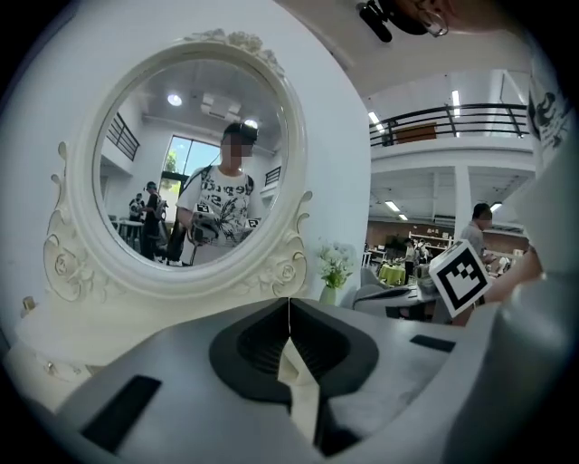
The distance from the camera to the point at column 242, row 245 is 30.0cm.
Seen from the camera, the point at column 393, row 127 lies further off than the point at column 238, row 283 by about 188.4cm.
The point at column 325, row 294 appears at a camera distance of 43.9cm.
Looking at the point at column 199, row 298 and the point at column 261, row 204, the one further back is the point at column 261, row 204.
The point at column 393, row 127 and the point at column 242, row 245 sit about 387.3cm from each other.
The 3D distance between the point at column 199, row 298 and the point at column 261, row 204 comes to 25.8cm.
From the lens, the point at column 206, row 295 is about 24.7cm away.
